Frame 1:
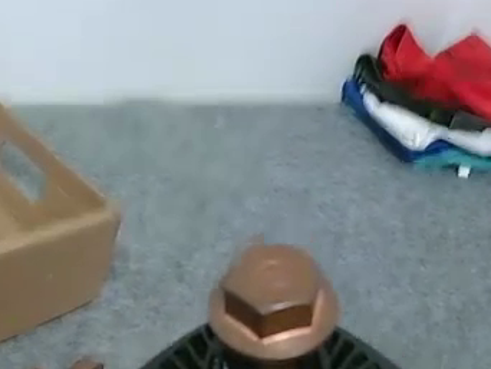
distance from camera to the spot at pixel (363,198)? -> 605 millimetres
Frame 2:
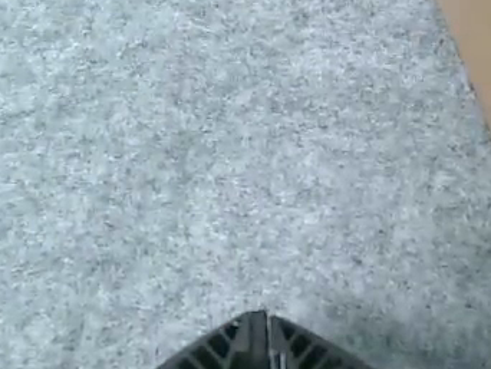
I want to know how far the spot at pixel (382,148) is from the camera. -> 195 millimetres
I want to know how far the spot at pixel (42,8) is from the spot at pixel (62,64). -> 28 millimetres
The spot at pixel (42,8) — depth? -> 242 millimetres
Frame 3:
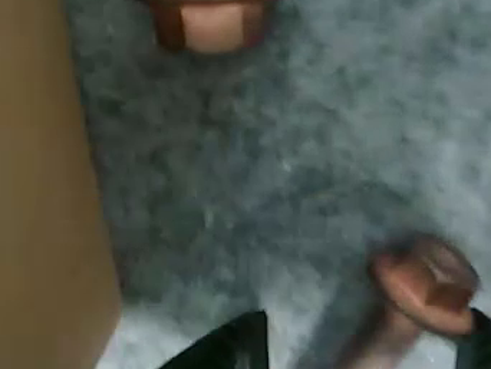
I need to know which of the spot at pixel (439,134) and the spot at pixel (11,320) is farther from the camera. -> the spot at pixel (439,134)
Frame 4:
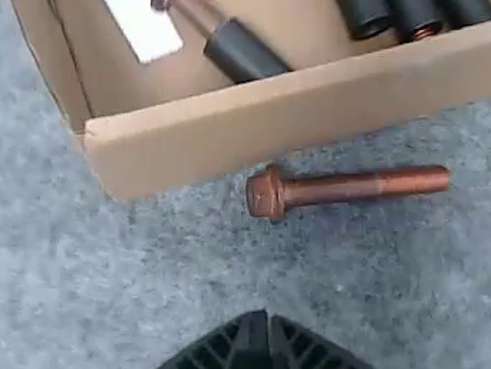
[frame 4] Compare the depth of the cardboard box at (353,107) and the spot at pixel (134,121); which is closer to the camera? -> the spot at pixel (134,121)
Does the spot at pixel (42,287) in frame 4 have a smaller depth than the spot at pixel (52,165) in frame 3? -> no
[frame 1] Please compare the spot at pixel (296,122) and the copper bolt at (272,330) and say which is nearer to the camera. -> the copper bolt at (272,330)
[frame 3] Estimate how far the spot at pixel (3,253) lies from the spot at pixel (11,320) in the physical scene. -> 8 millimetres
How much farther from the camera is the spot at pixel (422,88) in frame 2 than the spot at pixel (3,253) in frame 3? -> 123 millimetres
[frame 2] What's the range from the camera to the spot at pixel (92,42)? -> 231 millimetres
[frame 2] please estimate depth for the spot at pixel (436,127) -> 196 millimetres
